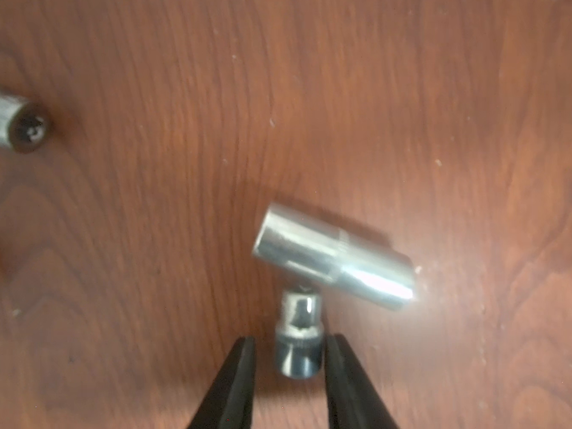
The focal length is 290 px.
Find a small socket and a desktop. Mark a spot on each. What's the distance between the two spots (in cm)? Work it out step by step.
Small socket: at (299, 335), depth ≈ 9.3 cm
Desktop: at (332, 52), depth ≈ 9.2 cm
Offset across the image ≈ 8.6 cm
Depth offset = 9.3 − 9.2 = 0.1 cm
Distance = √(offset across the image² + depth offset²) = √(8.6² + 0.1²) = 8.6 cm
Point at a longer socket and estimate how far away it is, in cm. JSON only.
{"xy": [332, 261], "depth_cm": 8.7}
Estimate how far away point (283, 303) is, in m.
0.098
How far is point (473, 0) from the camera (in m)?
0.091
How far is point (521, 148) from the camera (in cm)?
9.7
